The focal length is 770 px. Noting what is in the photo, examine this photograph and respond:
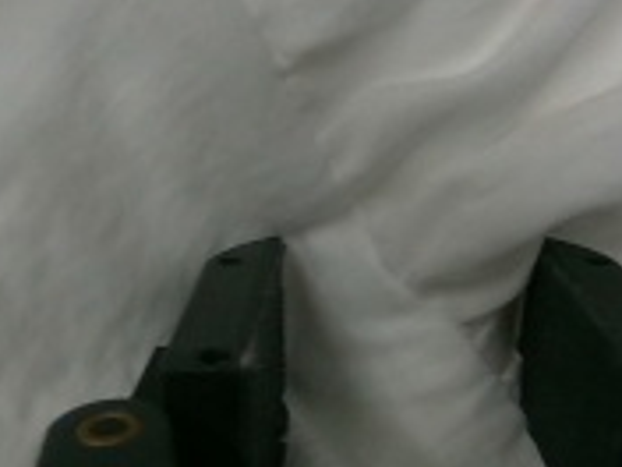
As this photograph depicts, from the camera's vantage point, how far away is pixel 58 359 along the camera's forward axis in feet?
0.403

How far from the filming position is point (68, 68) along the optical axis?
0.135 m

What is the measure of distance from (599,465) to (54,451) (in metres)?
0.054

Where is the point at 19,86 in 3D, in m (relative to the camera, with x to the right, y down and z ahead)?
(-0.050, -0.025, 0.134)

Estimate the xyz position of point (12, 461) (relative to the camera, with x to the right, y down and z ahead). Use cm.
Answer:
(-4.5, 3.4, 11.5)

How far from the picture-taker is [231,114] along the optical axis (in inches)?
5.20

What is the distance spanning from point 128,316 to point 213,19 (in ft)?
0.173

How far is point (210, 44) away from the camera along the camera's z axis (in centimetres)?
13.4

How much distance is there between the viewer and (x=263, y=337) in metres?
0.087

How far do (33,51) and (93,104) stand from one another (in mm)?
15

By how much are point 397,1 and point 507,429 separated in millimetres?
70

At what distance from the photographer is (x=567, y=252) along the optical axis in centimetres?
9.8

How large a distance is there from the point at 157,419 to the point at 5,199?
71 mm

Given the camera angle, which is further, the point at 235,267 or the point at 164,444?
the point at 235,267

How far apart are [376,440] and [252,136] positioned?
54mm

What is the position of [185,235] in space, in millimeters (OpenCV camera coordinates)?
(-21, 0, 130)

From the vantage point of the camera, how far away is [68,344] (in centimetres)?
12.4

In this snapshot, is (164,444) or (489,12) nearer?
(164,444)

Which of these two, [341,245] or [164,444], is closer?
[164,444]

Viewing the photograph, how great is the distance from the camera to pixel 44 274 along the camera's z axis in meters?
0.127

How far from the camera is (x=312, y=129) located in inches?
5.13
